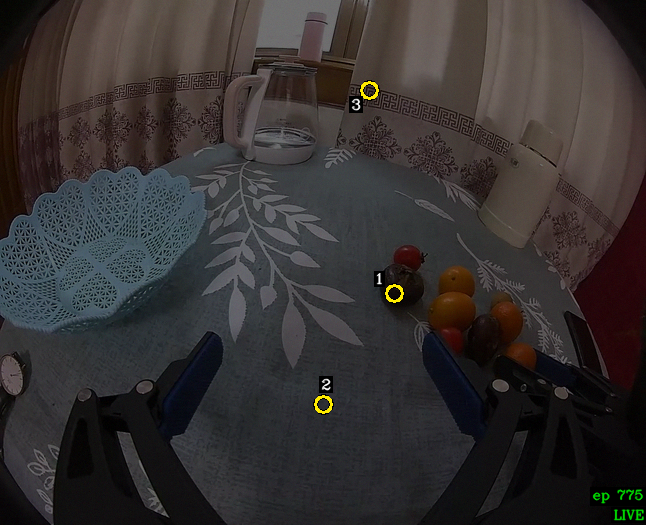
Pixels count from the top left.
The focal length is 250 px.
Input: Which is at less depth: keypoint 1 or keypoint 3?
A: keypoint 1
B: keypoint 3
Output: A
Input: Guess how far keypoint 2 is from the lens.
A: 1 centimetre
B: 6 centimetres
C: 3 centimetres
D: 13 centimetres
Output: D
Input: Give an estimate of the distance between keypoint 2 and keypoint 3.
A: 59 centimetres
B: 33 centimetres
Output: A
